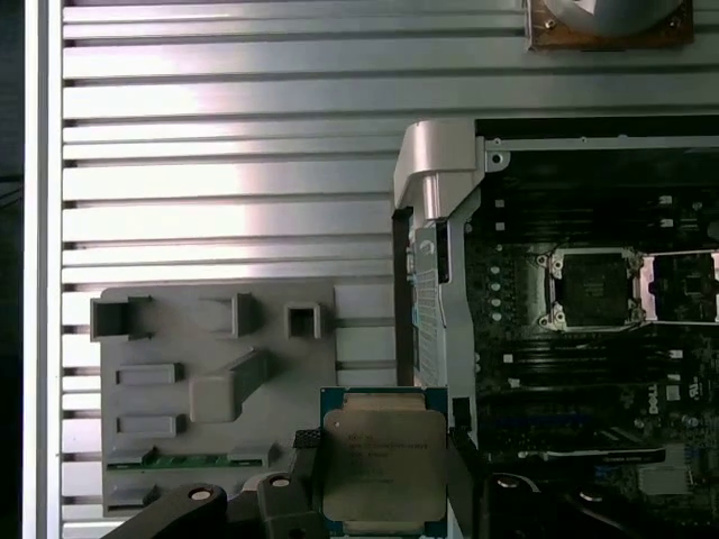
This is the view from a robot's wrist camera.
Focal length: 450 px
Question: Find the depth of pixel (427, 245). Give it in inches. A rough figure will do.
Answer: I'd estimate 11 inches.

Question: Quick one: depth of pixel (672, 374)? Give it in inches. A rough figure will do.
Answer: The camera is 15 inches from pixel (672, 374).

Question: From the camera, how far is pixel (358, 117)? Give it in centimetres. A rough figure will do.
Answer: Roughly 43 centimetres.

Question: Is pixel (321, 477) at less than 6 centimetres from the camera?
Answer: no

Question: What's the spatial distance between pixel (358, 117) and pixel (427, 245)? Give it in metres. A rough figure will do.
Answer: It's about 0.21 metres.

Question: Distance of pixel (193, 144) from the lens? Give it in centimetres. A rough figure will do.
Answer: Close to 43 centimetres.

